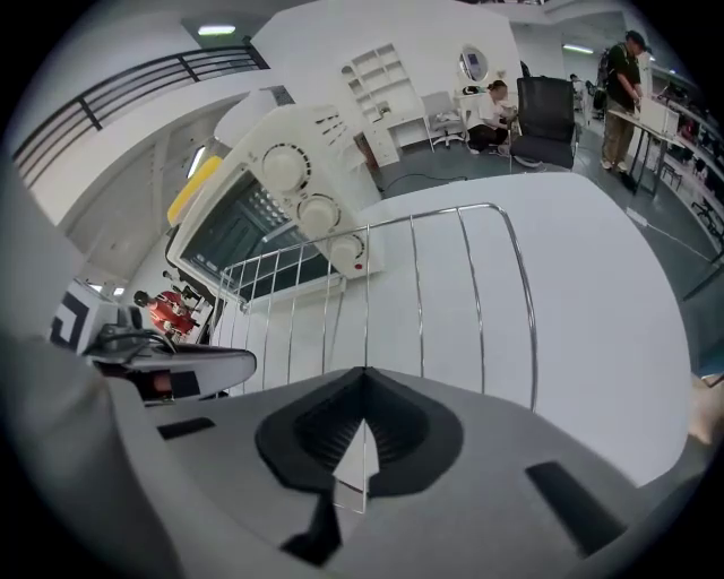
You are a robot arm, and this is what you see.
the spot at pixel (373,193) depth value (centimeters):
35.0
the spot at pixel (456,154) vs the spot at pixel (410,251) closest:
spot at pixel (410,251)
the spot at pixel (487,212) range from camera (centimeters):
27.9
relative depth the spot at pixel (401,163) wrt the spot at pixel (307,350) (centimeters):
219.2
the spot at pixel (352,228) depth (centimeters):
21.8
